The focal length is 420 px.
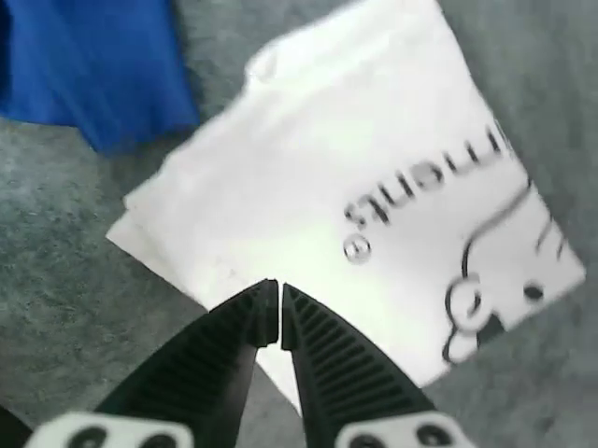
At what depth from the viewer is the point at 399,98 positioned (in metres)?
0.182

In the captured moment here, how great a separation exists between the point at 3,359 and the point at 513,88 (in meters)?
0.293

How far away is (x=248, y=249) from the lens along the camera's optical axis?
20.2 cm

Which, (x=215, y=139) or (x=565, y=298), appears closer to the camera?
(x=215, y=139)

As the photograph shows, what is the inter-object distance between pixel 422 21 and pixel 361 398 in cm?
15.1

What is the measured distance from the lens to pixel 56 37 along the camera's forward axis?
0.159 m

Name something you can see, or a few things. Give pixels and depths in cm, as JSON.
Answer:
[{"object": "white shirt", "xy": [309, 167], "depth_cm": 19.1}]

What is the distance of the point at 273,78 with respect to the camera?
17.8 cm

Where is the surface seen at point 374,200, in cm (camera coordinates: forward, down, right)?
(19.7, -1.1, 3.1)

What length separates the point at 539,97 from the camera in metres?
0.185

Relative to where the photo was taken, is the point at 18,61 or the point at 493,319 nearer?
the point at 18,61

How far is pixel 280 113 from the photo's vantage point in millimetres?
182

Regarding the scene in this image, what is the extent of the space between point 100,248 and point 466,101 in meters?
0.185

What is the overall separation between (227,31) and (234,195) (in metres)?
0.069

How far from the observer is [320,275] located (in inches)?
8.15

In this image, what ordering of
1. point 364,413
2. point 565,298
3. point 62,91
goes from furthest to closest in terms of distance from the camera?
point 565,298 > point 62,91 > point 364,413

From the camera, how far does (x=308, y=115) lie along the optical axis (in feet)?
0.600

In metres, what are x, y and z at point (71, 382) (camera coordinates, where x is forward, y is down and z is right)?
(0.237, 0.089, -0.133)
